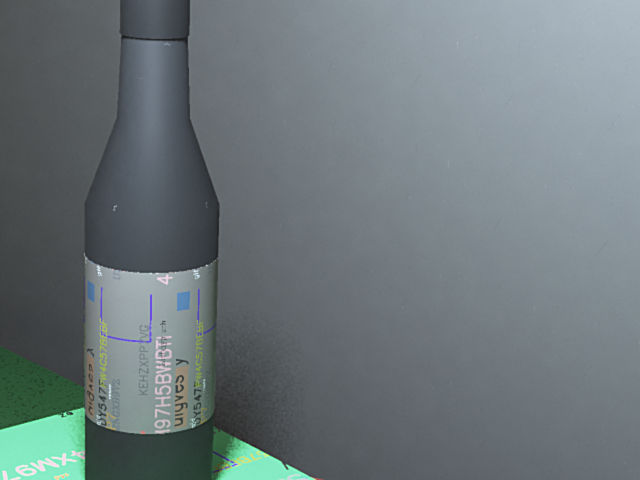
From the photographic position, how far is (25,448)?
72.0 cm

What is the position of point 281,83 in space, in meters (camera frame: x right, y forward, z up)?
(-0.025, 0.927, 0.100)

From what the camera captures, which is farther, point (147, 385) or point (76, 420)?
point (76, 420)

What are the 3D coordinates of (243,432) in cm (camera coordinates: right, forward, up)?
(-5.3, 101.3, -13.4)

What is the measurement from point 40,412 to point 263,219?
198mm

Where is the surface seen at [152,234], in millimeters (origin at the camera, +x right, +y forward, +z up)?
(-72, 621, 2)

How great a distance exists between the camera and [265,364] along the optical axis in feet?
3.228

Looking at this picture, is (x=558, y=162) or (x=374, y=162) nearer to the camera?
(x=558, y=162)

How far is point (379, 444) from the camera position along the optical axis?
917mm

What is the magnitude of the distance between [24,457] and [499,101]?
0.319 metres

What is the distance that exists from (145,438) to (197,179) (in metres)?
0.118

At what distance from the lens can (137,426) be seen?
2.116 ft

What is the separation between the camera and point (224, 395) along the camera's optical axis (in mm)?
1021

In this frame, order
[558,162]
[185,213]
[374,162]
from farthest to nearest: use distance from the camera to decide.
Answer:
[374,162], [558,162], [185,213]

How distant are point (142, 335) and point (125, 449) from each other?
5.5 cm

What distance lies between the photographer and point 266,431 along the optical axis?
995mm

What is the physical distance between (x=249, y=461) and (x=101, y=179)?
0.172 m

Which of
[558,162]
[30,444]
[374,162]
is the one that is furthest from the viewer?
[374,162]

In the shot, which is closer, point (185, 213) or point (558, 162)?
point (185, 213)

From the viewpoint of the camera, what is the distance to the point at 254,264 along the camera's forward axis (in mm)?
975

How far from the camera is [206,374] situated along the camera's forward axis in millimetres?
656

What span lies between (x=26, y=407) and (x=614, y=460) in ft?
1.334

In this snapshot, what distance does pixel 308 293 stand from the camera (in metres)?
0.941
